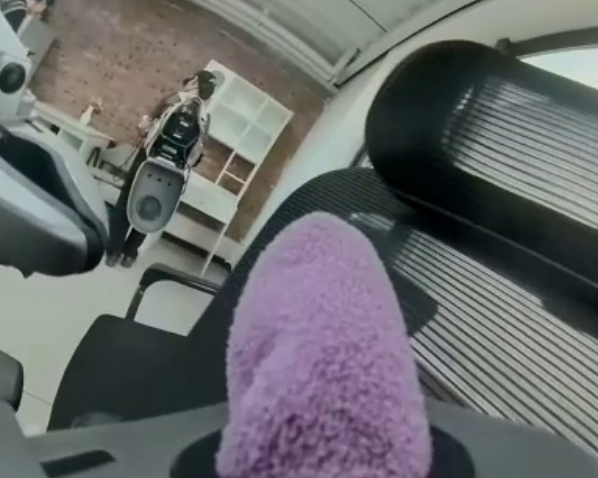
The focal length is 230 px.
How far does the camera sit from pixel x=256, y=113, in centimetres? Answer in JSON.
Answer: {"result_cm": 241.9}
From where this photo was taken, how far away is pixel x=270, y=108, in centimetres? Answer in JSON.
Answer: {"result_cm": 243.7}
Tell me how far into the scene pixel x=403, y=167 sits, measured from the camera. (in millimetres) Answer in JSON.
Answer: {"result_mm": 155}
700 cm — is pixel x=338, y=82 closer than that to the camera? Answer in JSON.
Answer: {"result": true}
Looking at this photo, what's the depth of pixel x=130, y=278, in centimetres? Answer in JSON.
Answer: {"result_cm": 163.8}
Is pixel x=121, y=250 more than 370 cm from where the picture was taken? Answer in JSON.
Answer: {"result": false}
